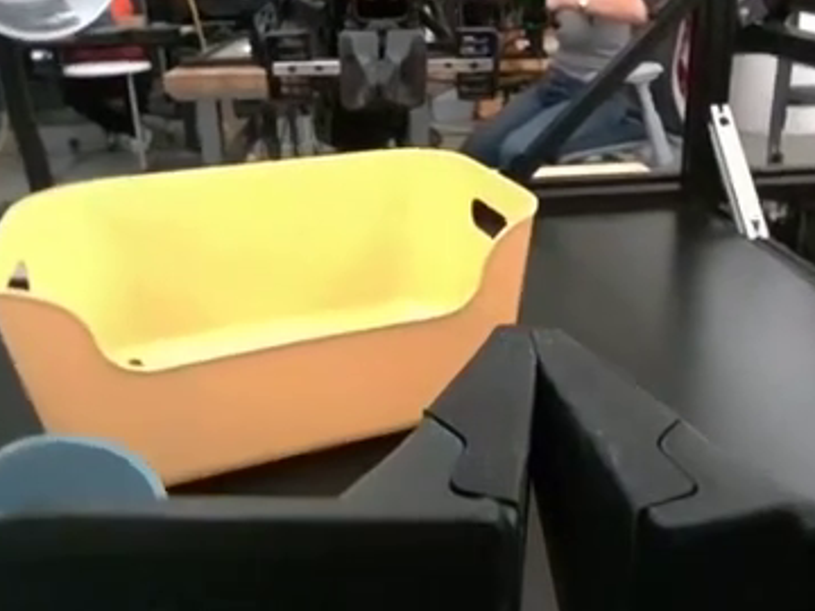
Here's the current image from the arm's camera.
Prompt: Would the bin located at (245, 308) make it through a 60 cm-wide passage?
Response: Yes

Prompt: Estimate the camera's range to the bin located at (245, 308).
Response: Approximately 53.9 cm

